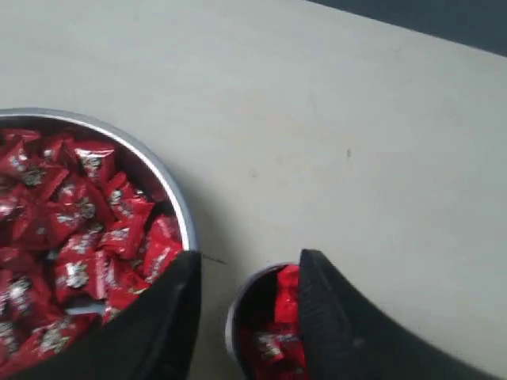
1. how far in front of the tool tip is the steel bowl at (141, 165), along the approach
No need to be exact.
148 mm
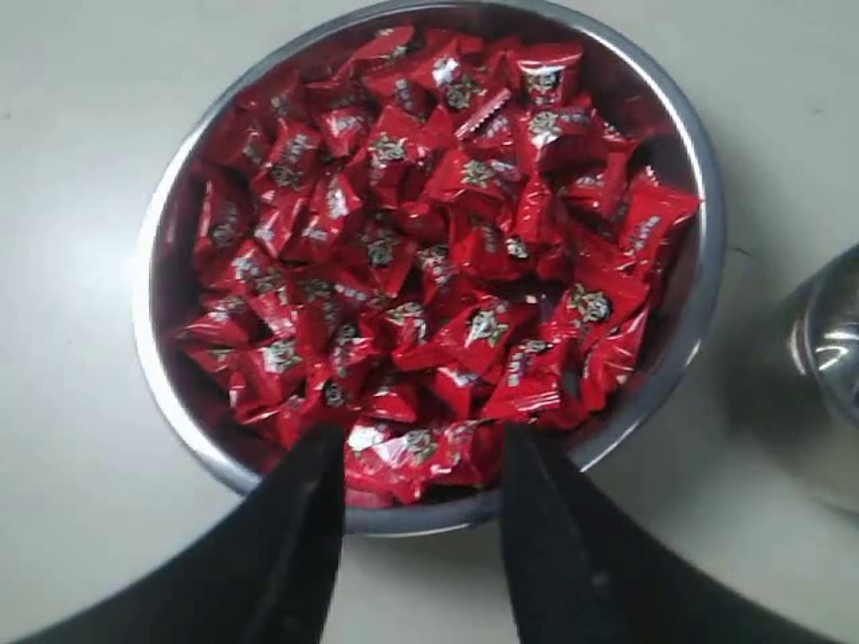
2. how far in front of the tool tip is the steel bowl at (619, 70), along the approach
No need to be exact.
187 mm
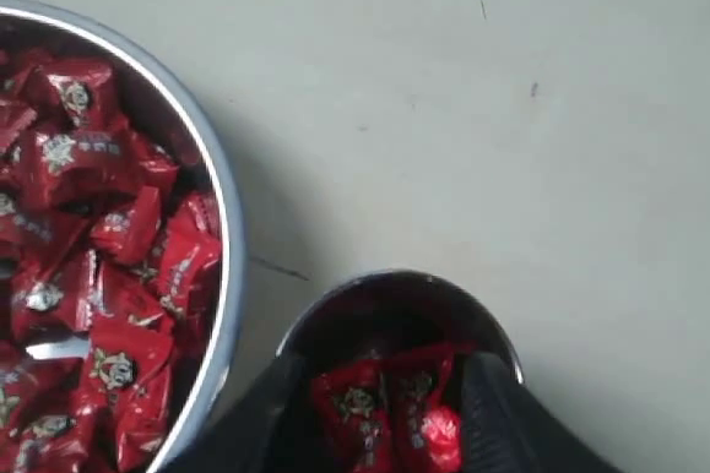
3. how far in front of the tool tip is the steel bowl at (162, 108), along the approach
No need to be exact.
135 mm
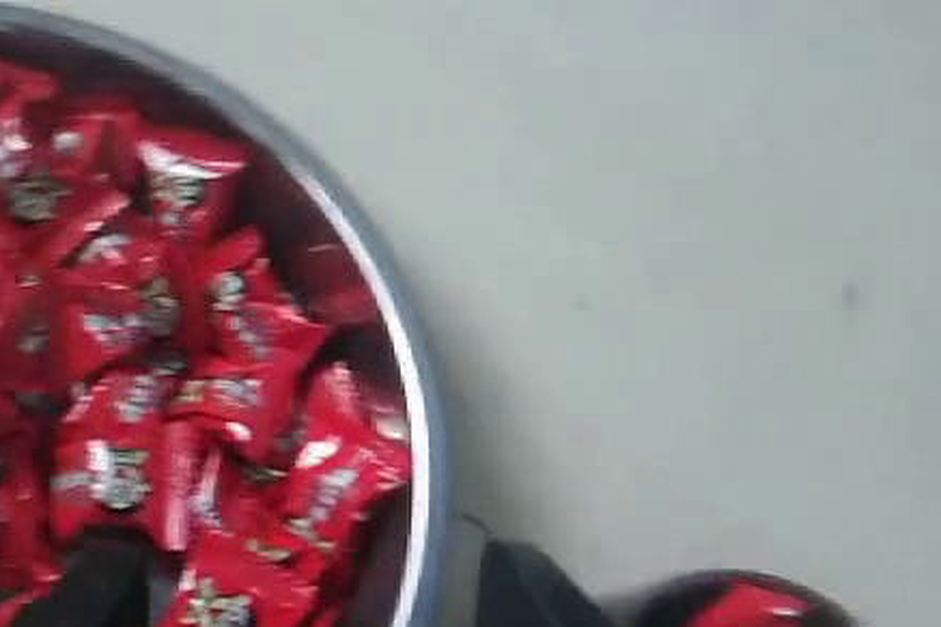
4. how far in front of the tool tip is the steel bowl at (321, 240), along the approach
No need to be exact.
154 mm
